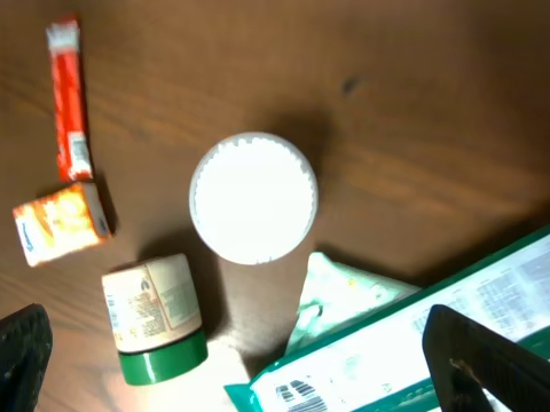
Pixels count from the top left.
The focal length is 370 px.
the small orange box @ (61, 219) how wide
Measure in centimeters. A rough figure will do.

Around 5 centimeters, I'd say.

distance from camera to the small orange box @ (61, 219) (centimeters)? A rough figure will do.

Depth: 31 centimeters.

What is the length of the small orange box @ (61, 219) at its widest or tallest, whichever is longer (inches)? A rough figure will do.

Roughly 3 inches at its longest.

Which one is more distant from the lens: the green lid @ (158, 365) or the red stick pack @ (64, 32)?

It would be the red stick pack.

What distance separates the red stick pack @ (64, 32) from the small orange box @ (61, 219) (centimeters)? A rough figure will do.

~18 centimeters

